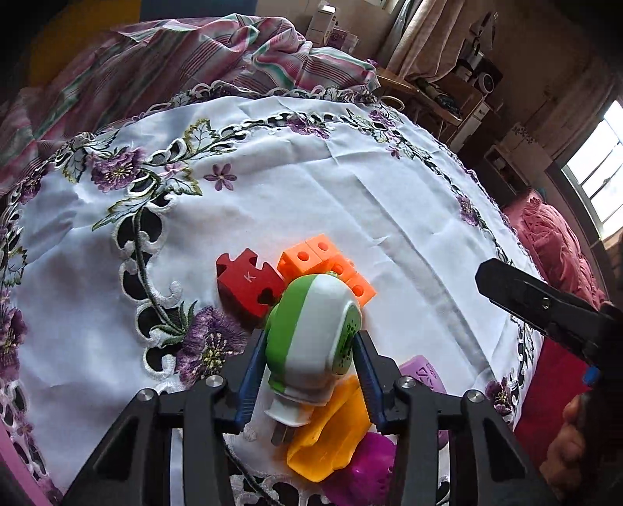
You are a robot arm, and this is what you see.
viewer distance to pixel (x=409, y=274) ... 21 centimetres
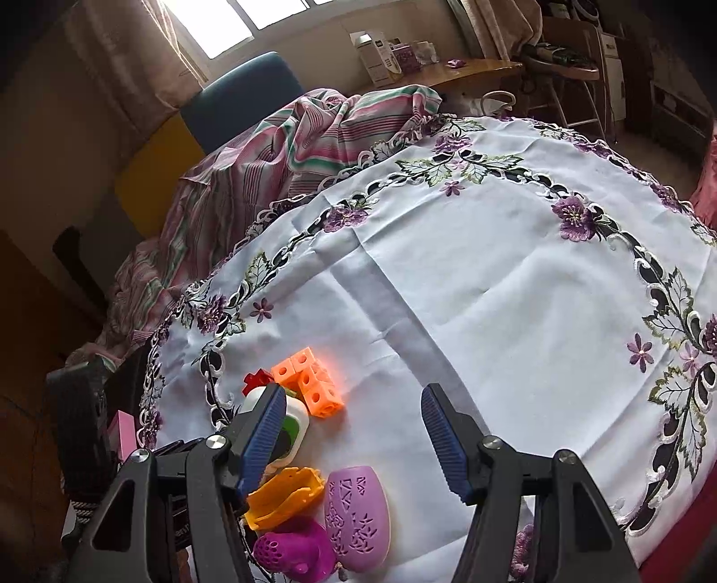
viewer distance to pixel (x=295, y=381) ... 22 centimetres
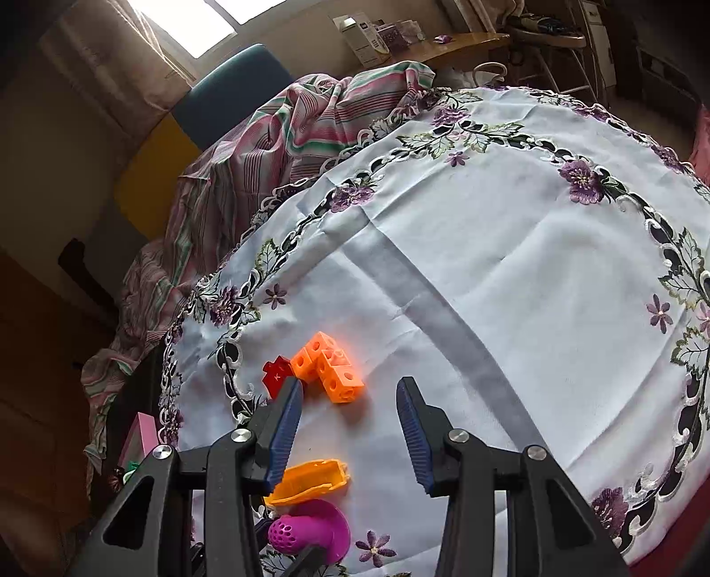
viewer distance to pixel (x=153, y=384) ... 41 centimetres
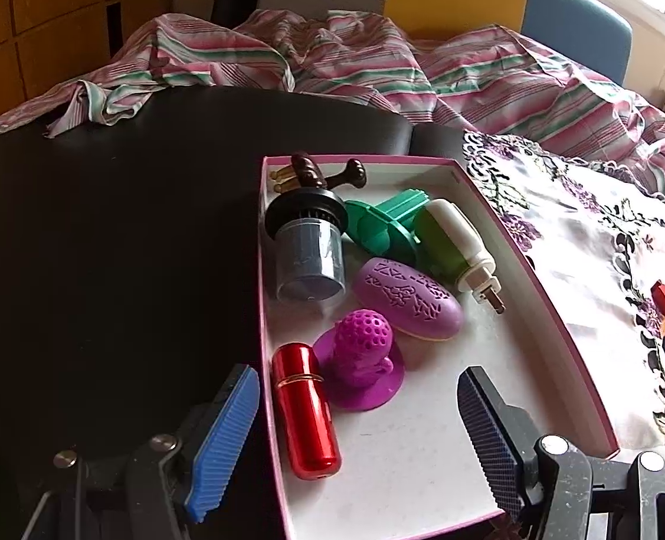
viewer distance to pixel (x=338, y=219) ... 25 centimetres
